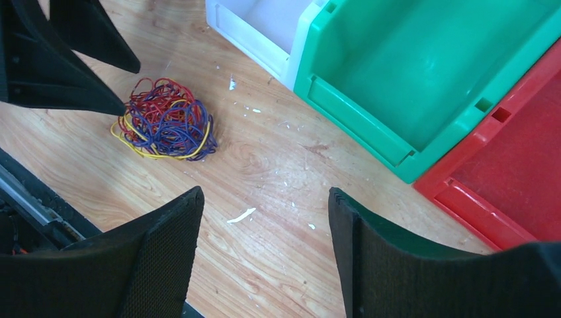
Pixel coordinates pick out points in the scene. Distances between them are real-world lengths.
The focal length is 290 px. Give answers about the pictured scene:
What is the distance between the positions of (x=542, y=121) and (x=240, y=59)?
0.870 feet

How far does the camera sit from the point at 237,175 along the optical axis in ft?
0.954

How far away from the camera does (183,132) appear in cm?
26.8

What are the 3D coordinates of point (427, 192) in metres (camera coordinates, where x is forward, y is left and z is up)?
(0.198, -0.104, -0.025)

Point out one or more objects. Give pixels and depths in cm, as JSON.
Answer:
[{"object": "green plastic bin", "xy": [423, 73], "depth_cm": 24.0}, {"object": "white plastic bin", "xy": [251, 33], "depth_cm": 25.2}, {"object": "red plastic bin", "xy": [515, 165], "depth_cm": 21.1}]

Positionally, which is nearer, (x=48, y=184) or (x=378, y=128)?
(x=378, y=128)

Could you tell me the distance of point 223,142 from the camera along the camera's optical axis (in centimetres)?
30.0

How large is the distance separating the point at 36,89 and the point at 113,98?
0.172 feet

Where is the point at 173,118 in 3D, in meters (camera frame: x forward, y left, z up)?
(0.270, 0.099, 0.036)

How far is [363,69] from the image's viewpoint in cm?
25.7

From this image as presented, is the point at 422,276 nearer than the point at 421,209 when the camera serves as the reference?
Yes

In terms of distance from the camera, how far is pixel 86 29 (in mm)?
255

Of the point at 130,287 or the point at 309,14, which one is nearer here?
the point at 130,287

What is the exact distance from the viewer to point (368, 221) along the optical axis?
9.5 cm

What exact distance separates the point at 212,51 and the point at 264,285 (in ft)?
0.826

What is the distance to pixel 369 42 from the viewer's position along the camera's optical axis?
0.256m

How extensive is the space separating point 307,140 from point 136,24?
0.273 meters

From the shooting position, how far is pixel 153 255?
0.288 ft
